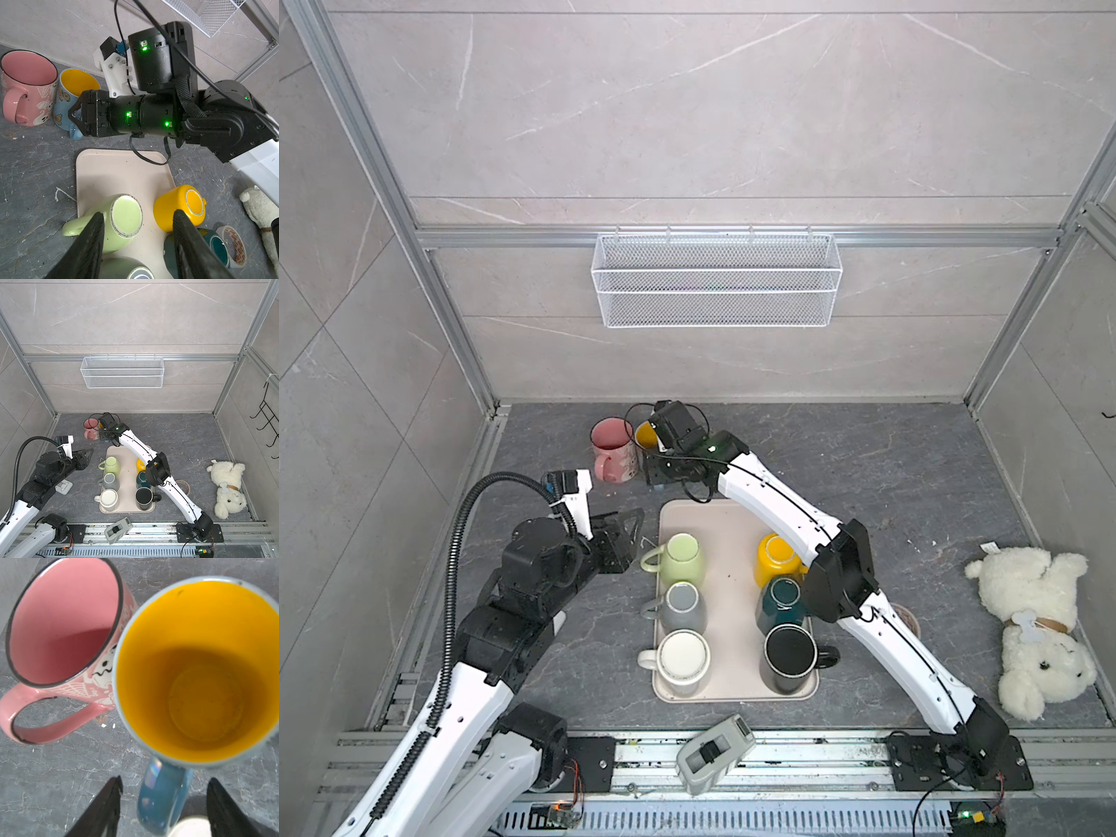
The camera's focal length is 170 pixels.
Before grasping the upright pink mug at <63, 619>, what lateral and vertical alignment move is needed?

0.079 m to the left and 0.069 m up

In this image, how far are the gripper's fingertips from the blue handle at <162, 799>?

~0.012 m

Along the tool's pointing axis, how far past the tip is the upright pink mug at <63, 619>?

~0.089 m

